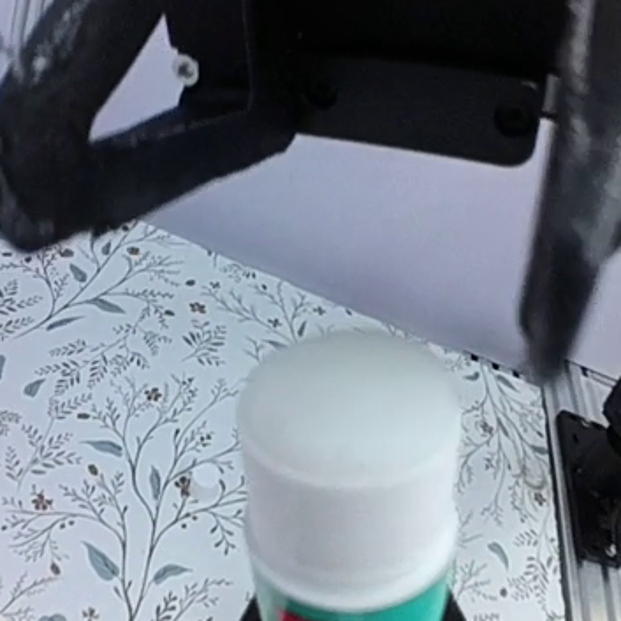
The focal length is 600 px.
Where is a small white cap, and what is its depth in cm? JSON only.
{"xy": [350, 424], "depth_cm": 4.0}
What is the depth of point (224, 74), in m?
0.10
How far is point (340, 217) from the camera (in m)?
0.69
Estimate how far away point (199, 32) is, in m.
0.10
